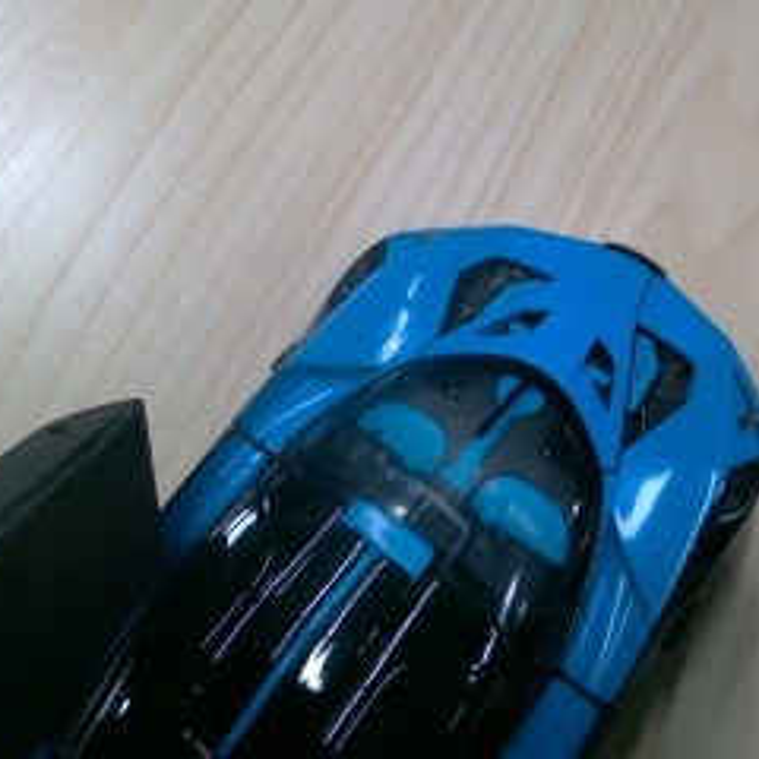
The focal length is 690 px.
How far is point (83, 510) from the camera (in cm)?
7.0
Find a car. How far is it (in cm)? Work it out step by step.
Location: (456, 513)
Endpoints: (234, 417), (616, 709)
Apparent size = sqrt((616 - 234)^2 + (709 - 417)^2) = 481 px
Real size ≈ 6.3 cm
Distance from the camera = focal length * real size / apparent size = 690 * 6.3 / 481 = 9.0 cm
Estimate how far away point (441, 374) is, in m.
0.097
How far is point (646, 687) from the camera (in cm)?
10.2
